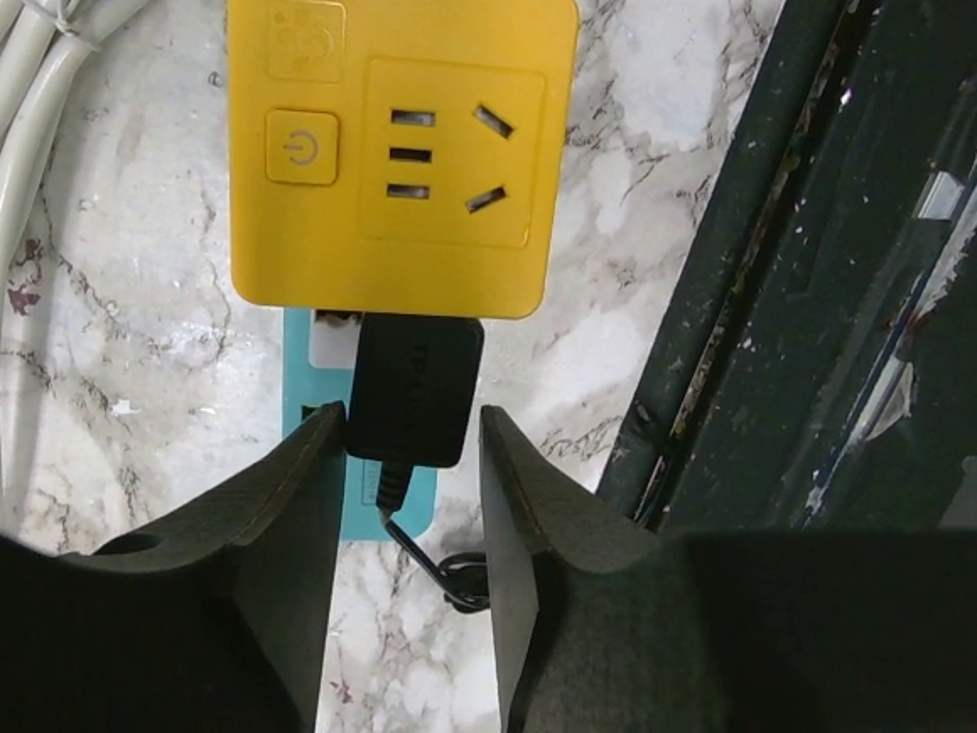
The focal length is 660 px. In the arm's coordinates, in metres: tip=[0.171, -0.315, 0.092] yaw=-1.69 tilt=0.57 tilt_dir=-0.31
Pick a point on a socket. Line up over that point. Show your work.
Socket: pixel (397, 100)
Going straight down, the gripper lands at: (412, 419)
Error right in the image: about -0.003 m
Error up in the image: about 0.067 m
Image right, in the arm's axes = (cos(yaw), sin(yaw)) = (cos(-1.69), sin(-1.69)) = (-0.119, -0.993)
Image up, in the arm's axes = (-sin(yaw), cos(yaw)) = (0.993, -0.119)
Move = error right * image right + error up * image up = -0.003 * (-0.119, -0.993) + 0.067 * (0.993, -0.119) = (0.067, -0.005) m
Target = tip + move = (0.171, -0.315) + (0.067, -0.005) = (0.238, -0.320) m
Distance to move = sqrt(0.067^2 + (-0.005)^2) = 0.067 m
Lined up before moving (within 0.02 m)? 0.067 >= 0.02, so no
